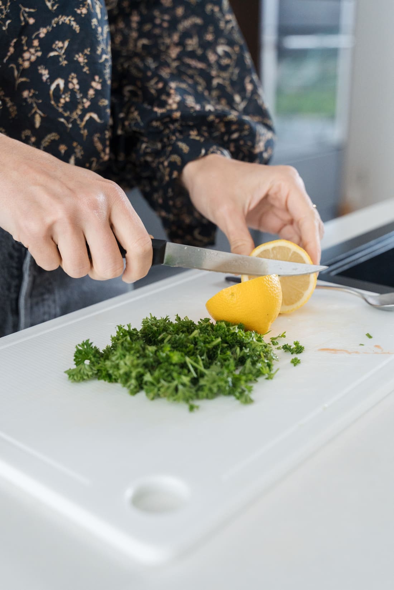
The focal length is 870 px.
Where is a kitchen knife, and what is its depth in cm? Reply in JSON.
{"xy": [222, 260], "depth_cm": 59.8}
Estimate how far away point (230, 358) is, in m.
0.514
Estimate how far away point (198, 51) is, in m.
0.744
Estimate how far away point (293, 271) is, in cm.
60.9
